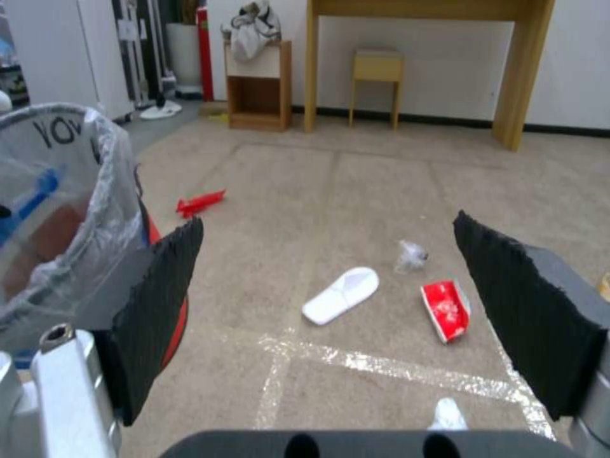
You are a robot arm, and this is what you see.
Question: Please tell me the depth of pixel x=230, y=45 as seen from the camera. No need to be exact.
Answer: About 2.0 metres

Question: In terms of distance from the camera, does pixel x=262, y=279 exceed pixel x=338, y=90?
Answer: Nope

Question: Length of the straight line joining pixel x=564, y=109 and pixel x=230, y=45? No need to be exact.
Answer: About 2.4 metres

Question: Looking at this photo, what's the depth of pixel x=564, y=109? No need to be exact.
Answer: About 2.2 metres

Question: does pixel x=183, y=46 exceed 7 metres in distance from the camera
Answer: Nope

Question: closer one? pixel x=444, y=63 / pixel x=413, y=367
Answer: Pixel x=413, y=367

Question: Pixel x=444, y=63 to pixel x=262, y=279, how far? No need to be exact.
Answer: About 2.1 metres

